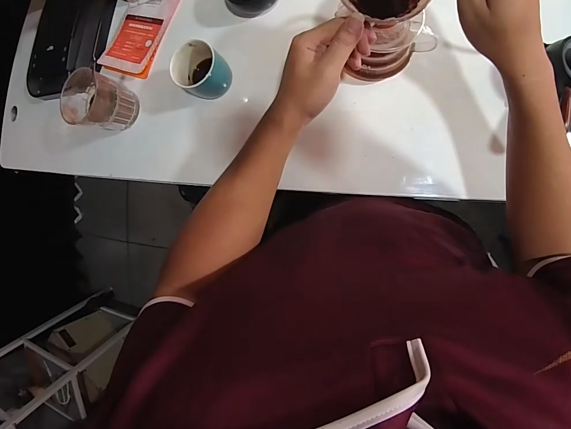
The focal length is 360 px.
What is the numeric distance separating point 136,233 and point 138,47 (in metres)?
1.32

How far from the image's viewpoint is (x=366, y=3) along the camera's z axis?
1.022ft

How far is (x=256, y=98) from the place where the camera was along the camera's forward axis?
18.80 inches

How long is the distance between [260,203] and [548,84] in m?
0.29

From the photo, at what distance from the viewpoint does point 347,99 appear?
44.9 cm

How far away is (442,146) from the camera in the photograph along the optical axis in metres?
0.43

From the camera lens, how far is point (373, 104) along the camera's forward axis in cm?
44.4

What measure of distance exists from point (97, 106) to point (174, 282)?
0.946 ft

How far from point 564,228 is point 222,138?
441 millimetres

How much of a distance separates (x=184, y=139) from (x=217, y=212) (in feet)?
0.70

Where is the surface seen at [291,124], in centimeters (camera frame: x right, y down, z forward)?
(0.5, -8.6, 33.6)

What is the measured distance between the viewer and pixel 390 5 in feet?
1.04

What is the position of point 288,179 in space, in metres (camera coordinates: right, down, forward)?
(0.004, -0.047, 0.471)

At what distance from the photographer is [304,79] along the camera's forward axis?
1.023ft

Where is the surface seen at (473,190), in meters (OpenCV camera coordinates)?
(0.251, -0.029, 0.427)

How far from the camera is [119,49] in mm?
516

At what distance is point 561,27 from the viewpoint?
1.27 meters
